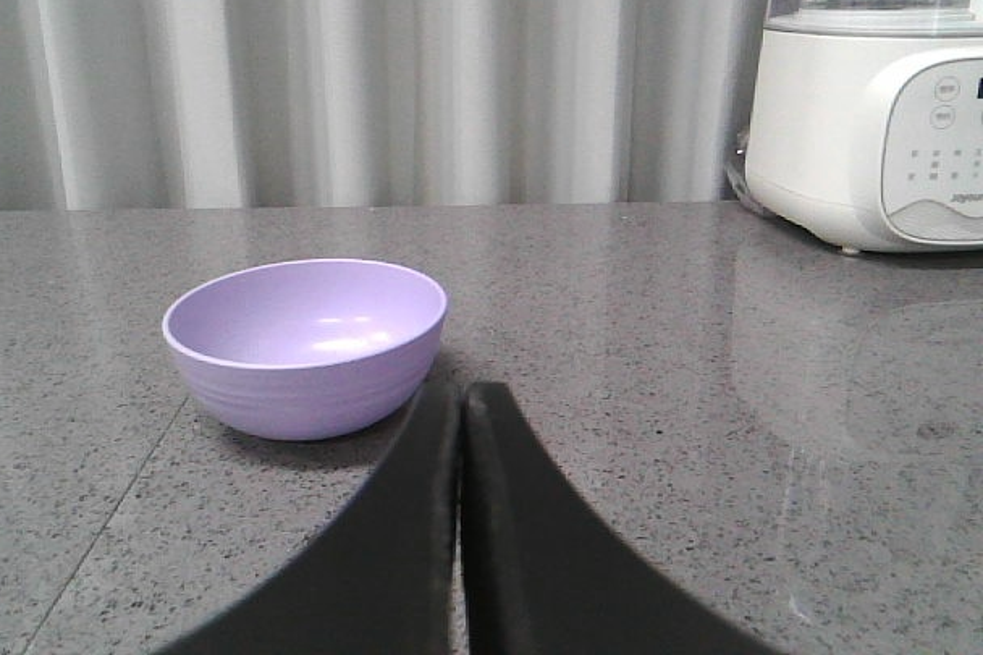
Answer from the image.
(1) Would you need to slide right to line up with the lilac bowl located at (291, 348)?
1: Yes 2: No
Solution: 2
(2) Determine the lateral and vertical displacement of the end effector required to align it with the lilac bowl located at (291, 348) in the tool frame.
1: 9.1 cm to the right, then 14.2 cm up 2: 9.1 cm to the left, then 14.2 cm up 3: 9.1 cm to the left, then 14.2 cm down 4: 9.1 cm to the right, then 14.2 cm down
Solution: 3
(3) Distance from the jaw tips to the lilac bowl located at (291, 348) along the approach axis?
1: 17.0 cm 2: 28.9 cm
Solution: 2
